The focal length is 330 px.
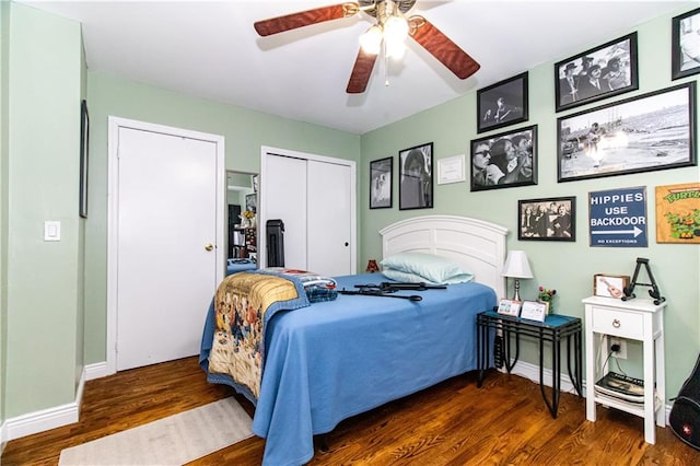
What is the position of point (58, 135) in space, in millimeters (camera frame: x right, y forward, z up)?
(-1759, 1991, 591)

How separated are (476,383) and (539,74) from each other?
244cm

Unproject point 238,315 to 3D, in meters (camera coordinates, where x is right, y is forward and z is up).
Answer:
(-0.70, 2.08, -0.52)

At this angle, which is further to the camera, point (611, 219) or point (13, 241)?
point (611, 219)

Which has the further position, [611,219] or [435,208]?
[435,208]

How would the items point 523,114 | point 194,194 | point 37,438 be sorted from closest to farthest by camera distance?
1. point 37,438
2. point 523,114
3. point 194,194

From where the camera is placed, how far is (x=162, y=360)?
9.77 ft

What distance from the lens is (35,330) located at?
191 centimetres

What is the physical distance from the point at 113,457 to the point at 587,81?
12.1ft

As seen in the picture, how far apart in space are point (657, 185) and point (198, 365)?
363cm

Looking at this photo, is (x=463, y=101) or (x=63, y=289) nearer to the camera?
(x=63, y=289)

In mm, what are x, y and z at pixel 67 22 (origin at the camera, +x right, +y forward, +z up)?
(-1763, 2057, 1313)

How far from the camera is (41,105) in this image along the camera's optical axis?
1945 mm

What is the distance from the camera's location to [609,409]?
2.12 metres

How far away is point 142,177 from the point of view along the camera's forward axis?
2.90 m

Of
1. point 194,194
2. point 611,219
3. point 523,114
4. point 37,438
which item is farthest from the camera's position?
point 194,194

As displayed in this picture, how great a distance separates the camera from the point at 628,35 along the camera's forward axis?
2125mm

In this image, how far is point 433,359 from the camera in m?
2.21

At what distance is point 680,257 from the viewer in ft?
6.30

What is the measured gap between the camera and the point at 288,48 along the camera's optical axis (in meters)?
2.36

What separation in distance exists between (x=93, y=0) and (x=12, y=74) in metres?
0.62

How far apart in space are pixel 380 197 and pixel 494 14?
230 cm

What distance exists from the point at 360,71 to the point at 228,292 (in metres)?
1.68
